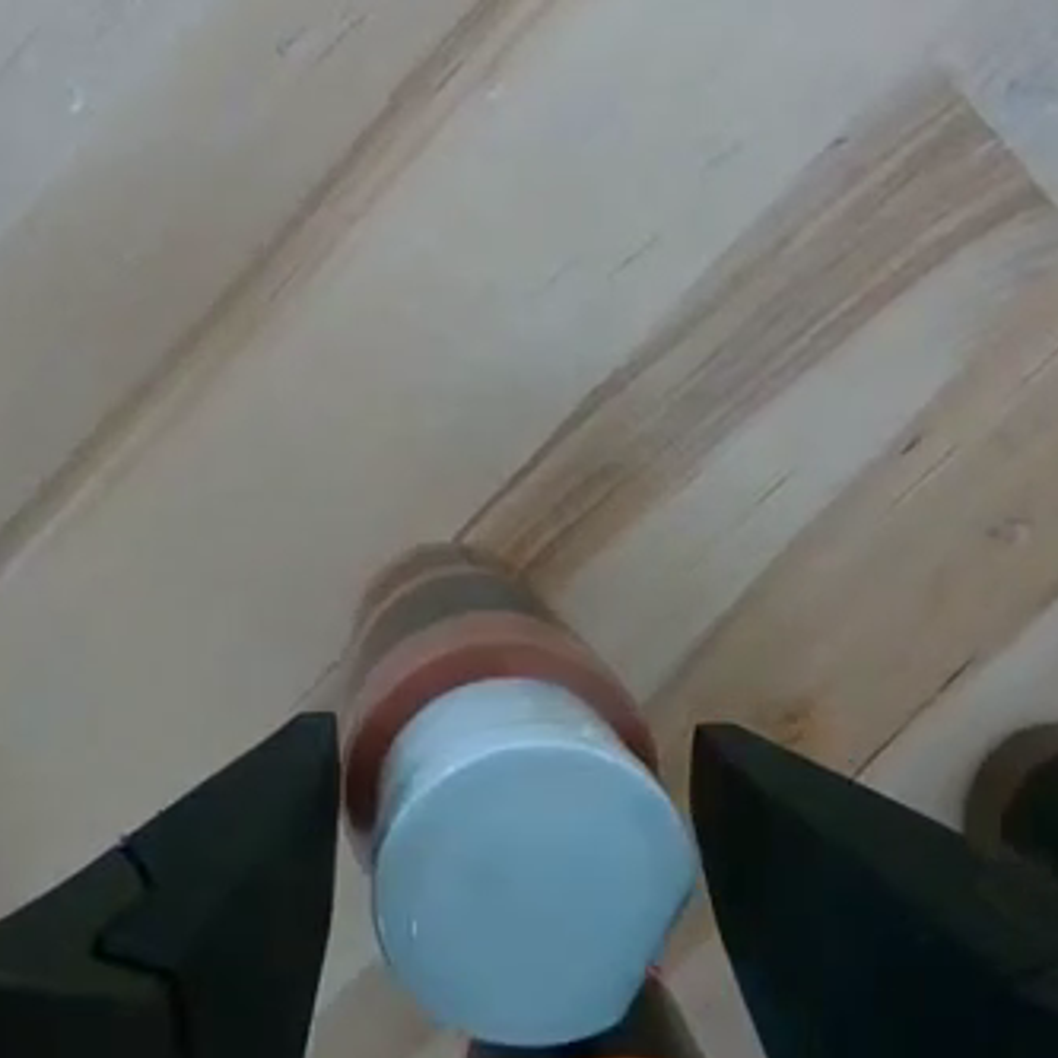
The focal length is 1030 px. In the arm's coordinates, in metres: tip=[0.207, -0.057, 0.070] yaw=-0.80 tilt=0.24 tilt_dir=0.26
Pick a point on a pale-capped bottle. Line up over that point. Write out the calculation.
Pale-capped bottle: pixel (494, 830)
Going straight down, the gripper lands at: (520, 760)
Error right in the image ≈ -0.008 m
Error up in the image ≈ 0.003 m
Image right, in the arm's axes = (cos(yaw), sin(yaw)) = (cos(-0.80), sin(-0.80)) = (0.697, -0.717)
Image up, in the arm's axes = (-sin(yaw), cos(yaw)) = (0.717, 0.697)
Move = error right × image right + error up × image up = -0.008 × (0.697, -0.717) + 0.003 × (0.717, 0.697) = (-0.003, 0.008) m
New position = tip + move = (0.207, -0.057) + (-0.003, 0.008) = (0.204, -0.049) m
Length of the move = √((-0.003)² + 0.008²) = 0.009 m
Lined up already (within 0.02 m)? 0.009 < 0.02, so yes
